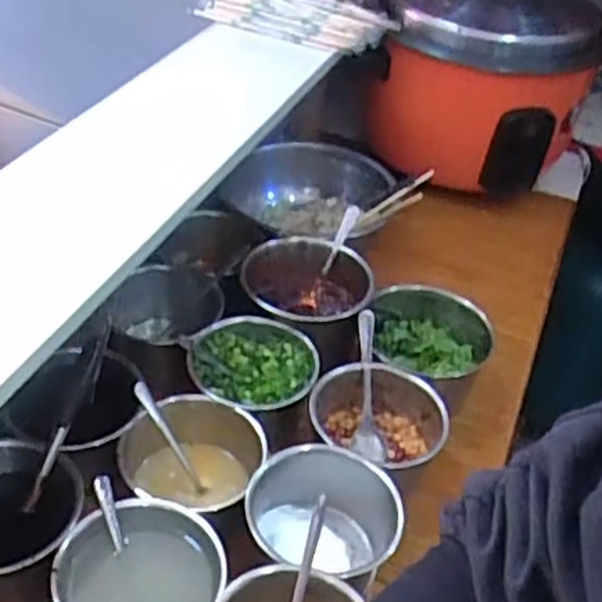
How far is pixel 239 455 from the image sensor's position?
0.80m

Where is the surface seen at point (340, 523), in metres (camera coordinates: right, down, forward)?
(0.037, 0.211, 0.766)

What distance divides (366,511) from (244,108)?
599mm

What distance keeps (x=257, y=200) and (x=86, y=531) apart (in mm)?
598

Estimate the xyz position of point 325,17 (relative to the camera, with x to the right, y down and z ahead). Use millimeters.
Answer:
(31, -367, 1049)

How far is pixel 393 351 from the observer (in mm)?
917

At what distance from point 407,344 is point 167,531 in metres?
0.36

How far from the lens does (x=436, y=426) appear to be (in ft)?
2.67

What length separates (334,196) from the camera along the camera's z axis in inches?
44.18

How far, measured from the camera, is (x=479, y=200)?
123.6 centimetres

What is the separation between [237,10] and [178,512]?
690 millimetres

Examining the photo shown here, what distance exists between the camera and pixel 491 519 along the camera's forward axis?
0.38 metres

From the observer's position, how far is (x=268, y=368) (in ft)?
2.79

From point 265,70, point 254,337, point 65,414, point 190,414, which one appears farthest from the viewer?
point 265,70

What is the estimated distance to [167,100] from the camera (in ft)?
3.34

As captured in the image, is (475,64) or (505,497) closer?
(505,497)

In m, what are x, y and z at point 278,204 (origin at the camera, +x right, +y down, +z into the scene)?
(-0.033, -0.136, 1.138)

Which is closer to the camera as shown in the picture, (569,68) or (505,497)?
(505,497)

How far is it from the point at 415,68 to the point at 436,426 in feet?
1.69

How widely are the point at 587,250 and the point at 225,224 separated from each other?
34.15 inches

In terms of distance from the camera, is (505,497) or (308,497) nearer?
(505,497)

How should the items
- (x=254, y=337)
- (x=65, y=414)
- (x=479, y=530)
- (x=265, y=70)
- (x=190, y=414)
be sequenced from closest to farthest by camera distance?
(x=479, y=530) < (x=65, y=414) < (x=190, y=414) < (x=254, y=337) < (x=265, y=70)

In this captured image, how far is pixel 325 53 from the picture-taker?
1037 millimetres
